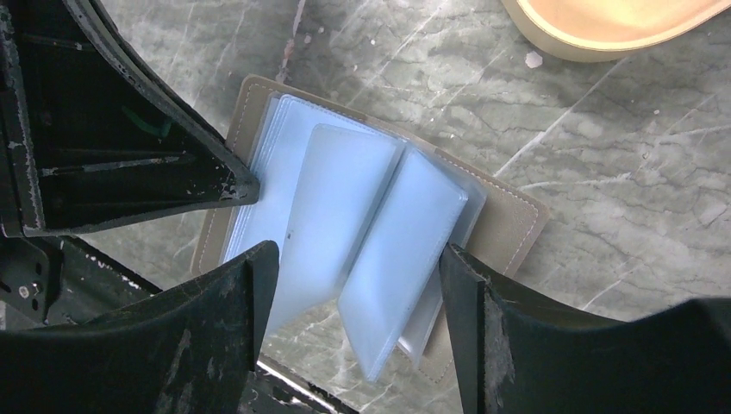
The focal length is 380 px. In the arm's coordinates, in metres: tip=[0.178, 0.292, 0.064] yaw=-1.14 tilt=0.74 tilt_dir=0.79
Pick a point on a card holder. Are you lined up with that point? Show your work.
Card holder: at (425, 200)
Going straight down, the gripper lands at: (373, 238)
Error right in the picture: about 0.025 m
Error up in the picture: about 0.021 m
Picture right, in the arm's axes = (cos(yaw), sin(yaw)) = (cos(-1.14), sin(-1.14)) = (0.418, -0.909)
Picture up, in the arm's axes = (-sin(yaw), cos(yaw)) = (0.909, 0.418)
Move = error right * picture right + error up * picture up = 0.025 * (0.418, -0.909) + 0.021 * (0.909, 0.418) = (0.030, -0.014) m
Target = tip + move = (0.178, 0.292) + (0.030, -0.014) = (0.208, 0.278) m
Length of the move = sqrt(0.030^2 + (-0.014)^2) = 0.033 m
Lined up (within 0.02 m)? 0.033 >= 0.02, so no
